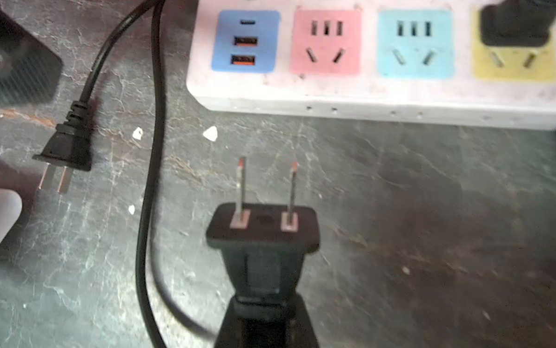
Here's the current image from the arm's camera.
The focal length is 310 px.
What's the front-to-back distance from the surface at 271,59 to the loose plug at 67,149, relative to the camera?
3 centimetres.
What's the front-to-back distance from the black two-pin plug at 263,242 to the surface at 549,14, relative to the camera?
5 centimetres.
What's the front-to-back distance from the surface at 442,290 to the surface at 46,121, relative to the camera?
4 centimetres.
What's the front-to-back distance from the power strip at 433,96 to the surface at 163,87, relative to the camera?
5 centimetres.
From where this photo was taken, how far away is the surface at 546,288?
16 centimetres.
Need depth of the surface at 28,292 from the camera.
19 centimetres.
